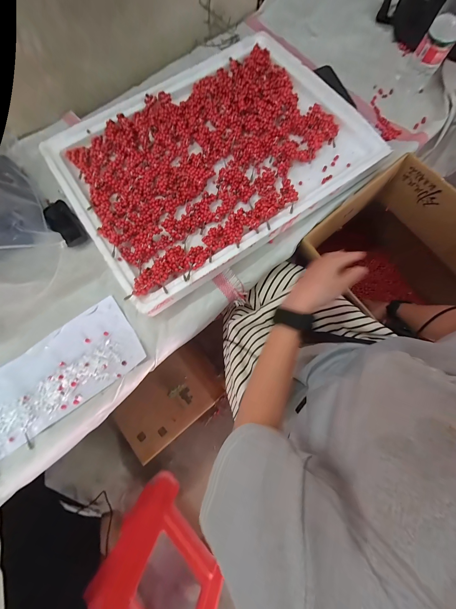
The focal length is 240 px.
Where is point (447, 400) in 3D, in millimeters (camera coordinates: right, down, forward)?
(139, 60, 150)

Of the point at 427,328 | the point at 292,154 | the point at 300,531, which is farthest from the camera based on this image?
the point at 292,154

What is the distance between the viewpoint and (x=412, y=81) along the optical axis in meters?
0.559

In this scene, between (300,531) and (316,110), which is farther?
(316,110)

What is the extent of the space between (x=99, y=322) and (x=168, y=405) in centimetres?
52.3

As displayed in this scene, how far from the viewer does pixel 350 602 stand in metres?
0.095

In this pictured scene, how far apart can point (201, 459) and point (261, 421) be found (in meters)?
0.789

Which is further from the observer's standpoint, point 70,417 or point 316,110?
point 316,110

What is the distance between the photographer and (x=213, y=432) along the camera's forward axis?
3.189ft

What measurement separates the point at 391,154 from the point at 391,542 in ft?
1.958

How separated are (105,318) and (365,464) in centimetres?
45.6

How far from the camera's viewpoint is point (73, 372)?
439 millimetres

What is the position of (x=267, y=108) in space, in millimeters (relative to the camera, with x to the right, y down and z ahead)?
(87, -427, 518)

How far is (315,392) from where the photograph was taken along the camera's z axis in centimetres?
31.6

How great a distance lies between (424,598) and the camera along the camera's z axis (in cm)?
8.7

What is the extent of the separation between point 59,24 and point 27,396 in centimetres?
73.5

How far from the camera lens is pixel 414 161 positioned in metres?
0.447

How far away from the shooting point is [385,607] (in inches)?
3.53

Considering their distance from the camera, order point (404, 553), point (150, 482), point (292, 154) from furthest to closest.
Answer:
point (150, 482)
point (292, 154)
point (404, 553)

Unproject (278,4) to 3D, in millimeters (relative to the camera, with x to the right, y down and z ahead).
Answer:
(135, -797, 631)

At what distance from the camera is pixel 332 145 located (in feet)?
1.651

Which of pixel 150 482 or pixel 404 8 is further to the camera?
pixel 150 482

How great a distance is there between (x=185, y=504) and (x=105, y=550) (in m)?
0.294
